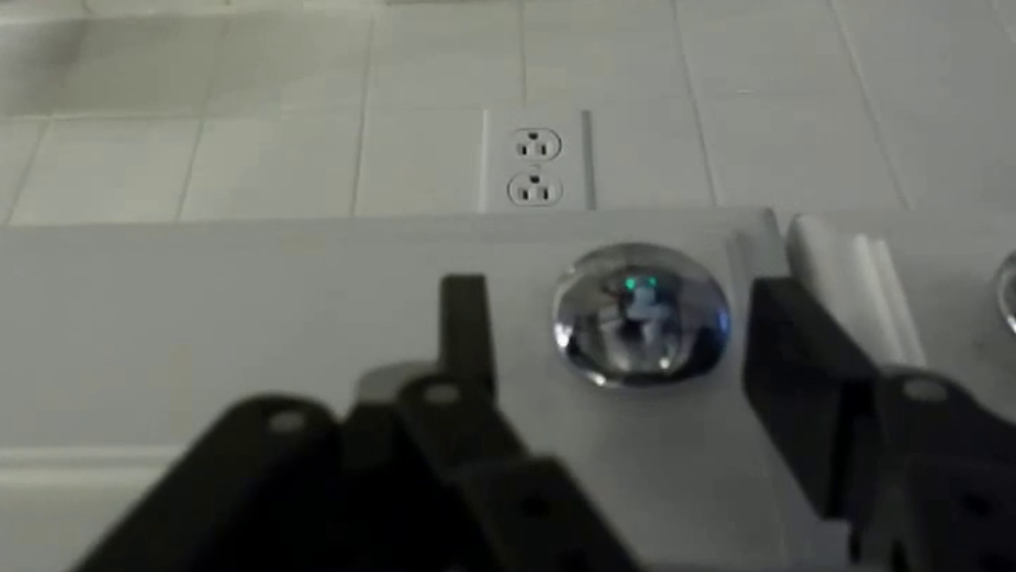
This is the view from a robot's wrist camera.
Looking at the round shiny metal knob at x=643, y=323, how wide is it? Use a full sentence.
In reality, the round shiny metal knob at x=643, y=323 is 3 centimeters wide.
